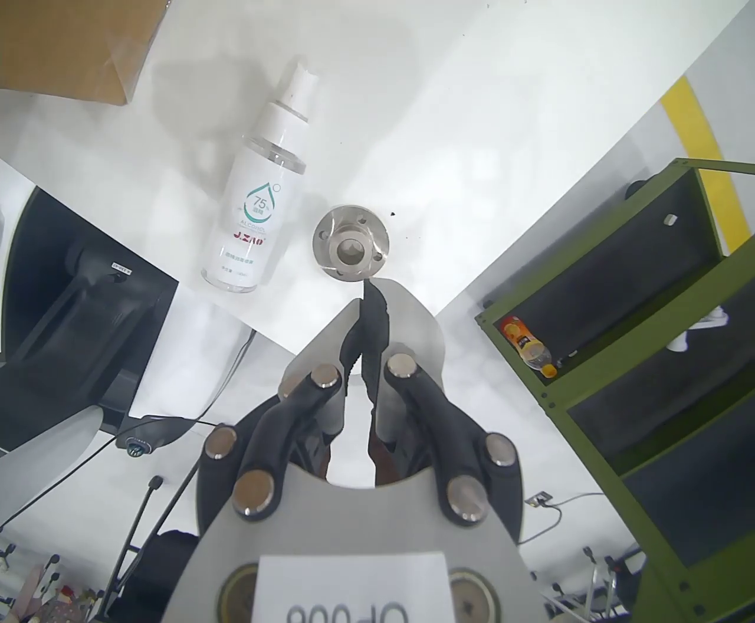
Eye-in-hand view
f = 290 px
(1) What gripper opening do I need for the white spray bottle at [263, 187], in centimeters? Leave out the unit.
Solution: 4
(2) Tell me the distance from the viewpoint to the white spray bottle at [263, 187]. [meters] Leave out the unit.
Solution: 0.16
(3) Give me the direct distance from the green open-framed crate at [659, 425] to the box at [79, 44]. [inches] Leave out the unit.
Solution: 41
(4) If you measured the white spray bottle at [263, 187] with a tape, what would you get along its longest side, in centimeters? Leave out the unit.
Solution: 15
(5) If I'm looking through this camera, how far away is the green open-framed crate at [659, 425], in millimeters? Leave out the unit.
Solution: 602
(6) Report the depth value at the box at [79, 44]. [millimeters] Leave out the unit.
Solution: 116
